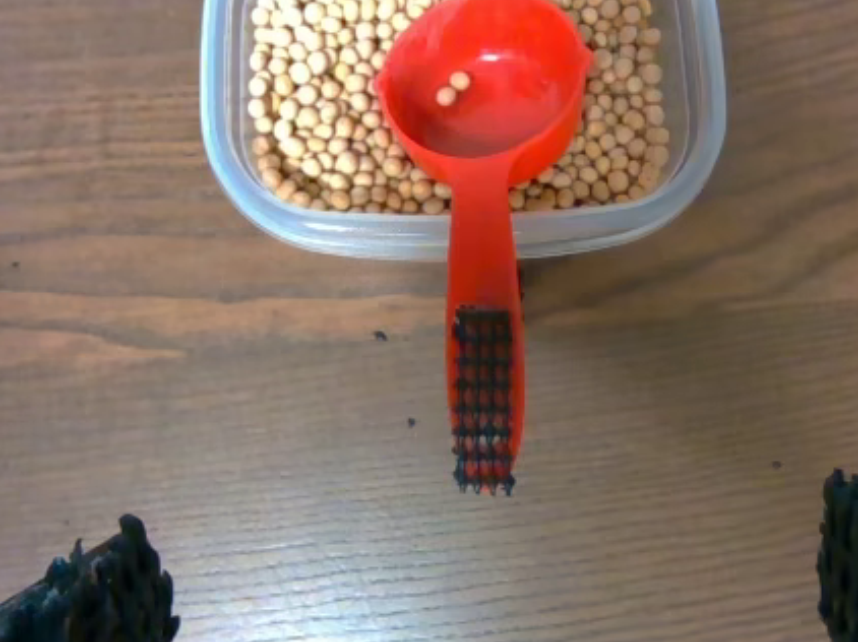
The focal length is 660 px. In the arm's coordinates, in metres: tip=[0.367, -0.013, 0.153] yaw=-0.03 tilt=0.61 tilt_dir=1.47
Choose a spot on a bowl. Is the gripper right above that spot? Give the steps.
Bowl: at (582, 230)
Going straight down, the gripper lands at: (450, 497)
Offset right in the image ≈ 0.038 m
Offset up in the image ≈ 0.082 m
Image right, in the arm's axes = (cos(yaw), sin(yaw)) = (cos(-0.03), sin(-0.03)) = (1.000, -0.030)
Image up, in the arm's axes = (-sin(yaw), cos(yaw)) = (0.030, 1.000)
Move = offset right × image right + offset up × image up = 0.038 × (1.000, -0.030) + 0.082 × (0.030, 1.000) = (0.040, 0.081) m
Goal = tip + move = (0.367, -0.013) + (0.040, 0.081) = (0.407, 0.068) m
Distance to move = √(0.040² + 0.081²) = 0.090 m
Lined up (within 0.02 m)? 0.090 ≥ 0.02, so no
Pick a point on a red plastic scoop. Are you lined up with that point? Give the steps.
Red plastic scoop: at (509, 122)
Going straight down, the gripper lands at: (450, 497)
Offset right in the image ≈ 0.019 m
Offset up in the image ≈ 0.129 m
Image right, in the arm's axes = (cos(yaw), sin(yaw)) = (cos(-0.03), sin(-0.03)) = (1.000, -0.030)
Image up, in the arm's axes = (-sin(yaw), cos(yaw)) = (0.030, 1.000)
Move = offset right × image right + offset up × image up = 0.019 × (1.000, -0.030) + 0.129 × (0.030, 1.000) = (0.023, 0.128) m
Goal = tip + move = (0.367, -0.013) + (0.023, 0.128) = (0.390, 0.115) m
Distance to move = √(0.023² + 0.128²) = 0.130 m
Lined up (within 0.02 m)? 0.130 ≥ 0.02, so no
